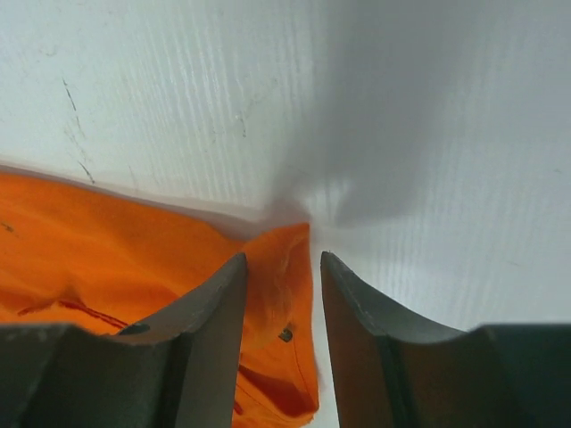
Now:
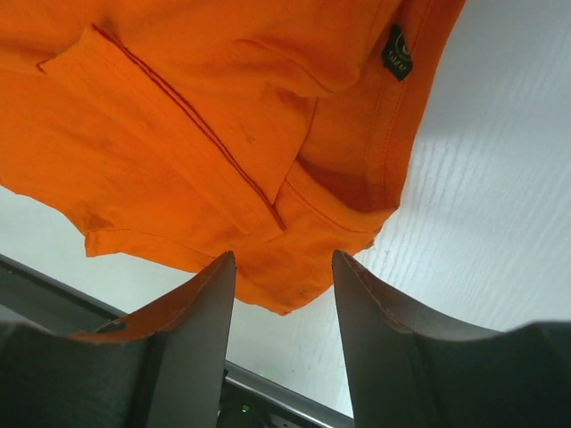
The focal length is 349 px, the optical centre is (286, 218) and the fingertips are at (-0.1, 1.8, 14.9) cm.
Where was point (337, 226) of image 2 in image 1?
[279, 420]
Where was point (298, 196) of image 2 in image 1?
[247, 395]
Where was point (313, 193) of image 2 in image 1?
[256, 394]
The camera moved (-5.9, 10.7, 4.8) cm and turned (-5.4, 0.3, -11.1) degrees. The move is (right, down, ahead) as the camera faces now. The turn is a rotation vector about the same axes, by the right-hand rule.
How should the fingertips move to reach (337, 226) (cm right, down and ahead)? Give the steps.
In image 1: (279, 420)
Lens distortion: small
With the camera's turn undone = (279, 420) rotated by (5.4, -0.3, 11.1) degrees = (244, 374)
Shift in y = 374 - 226 = 148 px
Pixels from centre = 374 - 218 = 156 px
Depth = (focal length × move down - pixels from centre × move ahead) / shift = (349 × 10.7 - 156 × 4.8) / 148 = (3734.3 - 748.8) / 148 = 2985.5 / 148 = 20.2 cm
Right of the camera = (x - centre x) × depth / focal length = (337 - 286) × 20.2 / 349 = 3.0 cm
Down from the camera = (y - centre y) × depth / focal length = (226 - 218) × 20.2 / 349 = 0.5 cm
Offset = (right, down, depth) - fingertips = (3.0, 0.5, 20.2) - (-0.1, 1.8, 14.9) = (3.1, -1.3, 5.3) cm
Between the fingers? no
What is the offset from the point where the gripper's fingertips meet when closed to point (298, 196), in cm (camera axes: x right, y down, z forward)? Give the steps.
In image 1: (247, 395)
Lens distortion: small
With the camera's turn undone = (247, 395) rotated by (5.4, -0.3, 11.1) degrees = (218, 345)
Shift in y = 345 - 196 = 149 px
Pixels from centre = 345 - 218 = 127 px
Depth = (focal length × move down - pixels from centre × move ahead) / shift = (349 × 10.7 - 127 × 4.8) / 149 = (3734.3 - 609.6) / 149 = 3124.7 / 149 = 21.0 cm
Right of the camera = (x - centre x) × depth / focal length = (298 - 286) × 21.0 / 349 = 0.7 cm
Down from the camera = (y - centre y) × depth / focal length = (196 - 218) × 21.0 / 349 = -1.3 cm
Offset = (right, down, depth) - fingertips = (0.7, -1.3, 21.0) - (-0.1, 1.8, 14.9) = (0.8, -3.1, 6.1) cm
Between the fingers? no
